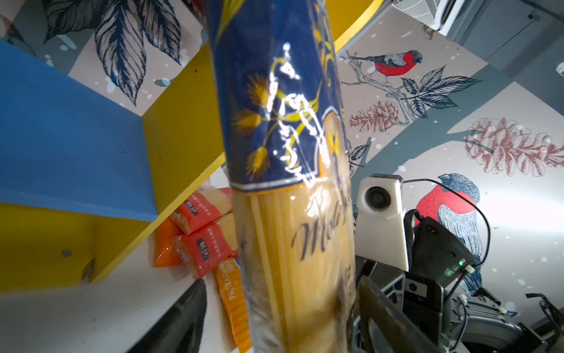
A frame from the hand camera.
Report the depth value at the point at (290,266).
7 cm
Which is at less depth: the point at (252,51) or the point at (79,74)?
the point at (252,51)
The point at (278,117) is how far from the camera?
6 cm
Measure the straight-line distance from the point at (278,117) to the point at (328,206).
4 cm
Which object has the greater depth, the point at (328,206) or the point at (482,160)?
the point at (482,160)
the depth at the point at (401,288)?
16 cm
